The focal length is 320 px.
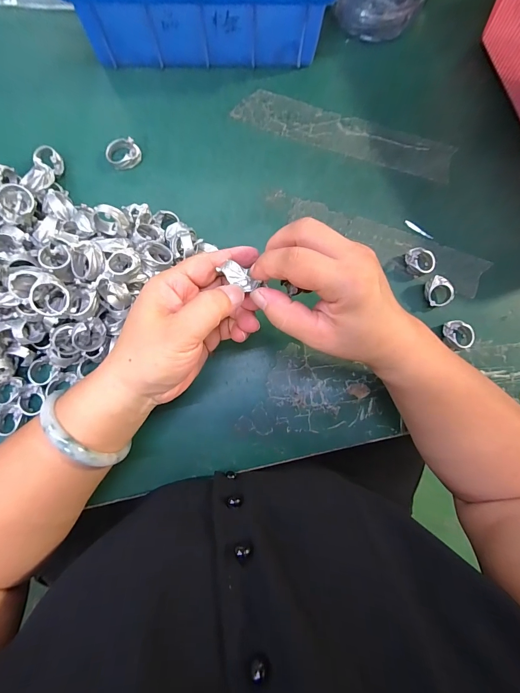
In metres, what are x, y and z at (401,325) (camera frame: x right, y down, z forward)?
(0.096, -0.014, 0.217)

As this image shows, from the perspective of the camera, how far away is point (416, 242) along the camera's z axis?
0.322 m

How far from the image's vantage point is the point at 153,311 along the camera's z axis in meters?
0.203

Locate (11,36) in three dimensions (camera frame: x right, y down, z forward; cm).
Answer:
(-25.8, -32.2, 33.3)

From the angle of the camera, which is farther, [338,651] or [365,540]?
[365,540]

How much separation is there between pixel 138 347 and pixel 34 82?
0.342 m

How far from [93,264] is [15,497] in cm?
16.8

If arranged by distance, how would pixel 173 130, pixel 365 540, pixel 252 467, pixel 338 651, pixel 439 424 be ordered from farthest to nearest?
pixel 173 130 → pixel 252 467 → pixel 439 424 → pixel 365 540 → pixel 338 651

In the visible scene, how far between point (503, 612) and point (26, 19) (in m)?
0.625

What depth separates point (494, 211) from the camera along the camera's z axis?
1.083ft

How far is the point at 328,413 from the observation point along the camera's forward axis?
29.8cm

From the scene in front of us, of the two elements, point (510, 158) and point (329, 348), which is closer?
point (329, 348)

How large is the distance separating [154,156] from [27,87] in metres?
0.151

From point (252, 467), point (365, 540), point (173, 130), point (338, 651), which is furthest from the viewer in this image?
point (173, 130)

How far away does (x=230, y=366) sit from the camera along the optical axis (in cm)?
30.2

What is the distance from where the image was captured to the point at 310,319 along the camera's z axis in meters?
0.212

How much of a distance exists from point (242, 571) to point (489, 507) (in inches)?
8.07

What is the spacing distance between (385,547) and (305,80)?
0.428 meters

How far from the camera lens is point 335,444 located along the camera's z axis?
298 mm

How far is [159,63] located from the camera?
32.9 centimetres

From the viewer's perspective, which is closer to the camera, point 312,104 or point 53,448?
point 53,448

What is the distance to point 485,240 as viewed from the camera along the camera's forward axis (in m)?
0.328

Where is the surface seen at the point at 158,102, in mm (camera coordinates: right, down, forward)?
(-105, -251, 330)
